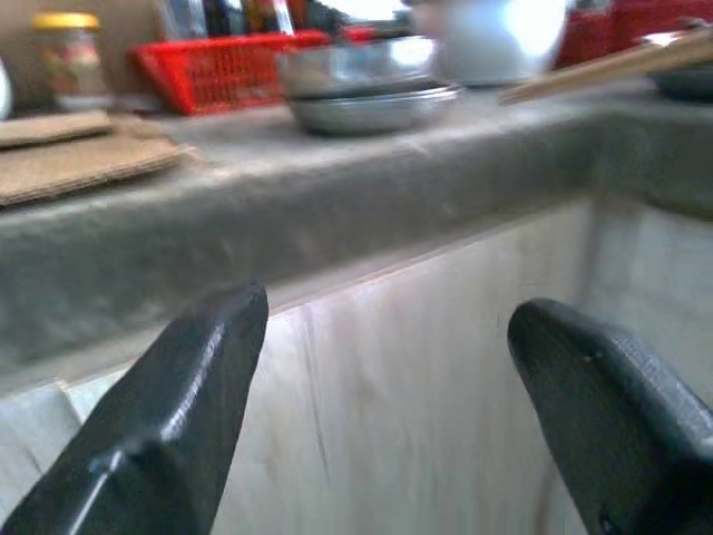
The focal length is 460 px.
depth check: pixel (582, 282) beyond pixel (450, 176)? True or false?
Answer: true
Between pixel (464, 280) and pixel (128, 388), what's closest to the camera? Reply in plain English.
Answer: Pixel (128, 388), by the look of it.
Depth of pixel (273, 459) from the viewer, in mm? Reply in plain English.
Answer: About 364 mm.
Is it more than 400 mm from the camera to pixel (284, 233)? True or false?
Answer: false
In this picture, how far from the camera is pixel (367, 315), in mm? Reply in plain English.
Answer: It's 354 mm away.
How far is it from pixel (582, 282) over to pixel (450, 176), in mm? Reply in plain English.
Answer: My estimate is 245 mm.
